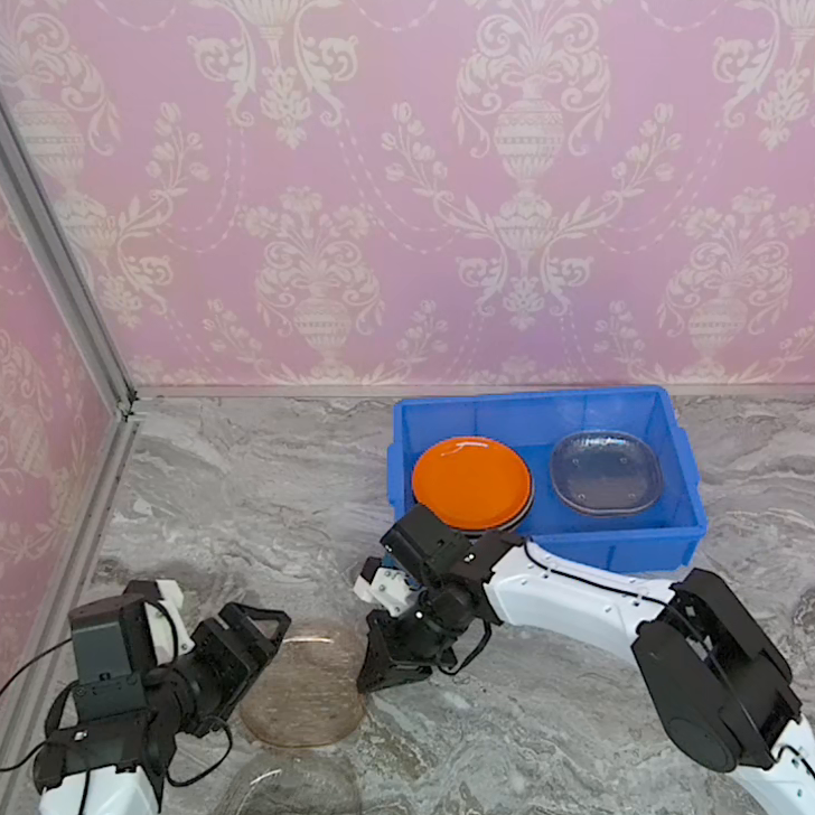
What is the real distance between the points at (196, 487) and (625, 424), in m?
0.594
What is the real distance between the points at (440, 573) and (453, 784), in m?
0.237
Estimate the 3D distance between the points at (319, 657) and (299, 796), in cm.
15.9
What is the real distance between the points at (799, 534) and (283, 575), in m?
0.663
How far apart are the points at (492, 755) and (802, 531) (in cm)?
50.2
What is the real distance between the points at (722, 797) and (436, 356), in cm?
69.9
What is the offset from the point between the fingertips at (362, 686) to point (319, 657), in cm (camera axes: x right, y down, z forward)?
-5.5, -2.5, 3.5
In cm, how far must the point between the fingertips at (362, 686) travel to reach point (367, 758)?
8.0
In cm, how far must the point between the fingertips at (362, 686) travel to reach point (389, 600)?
11.7
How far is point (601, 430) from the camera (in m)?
1.153
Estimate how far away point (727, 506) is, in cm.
110.9
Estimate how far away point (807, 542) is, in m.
1.071
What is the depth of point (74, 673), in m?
0.958
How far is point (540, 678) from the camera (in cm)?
94.7
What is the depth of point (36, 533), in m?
1.063
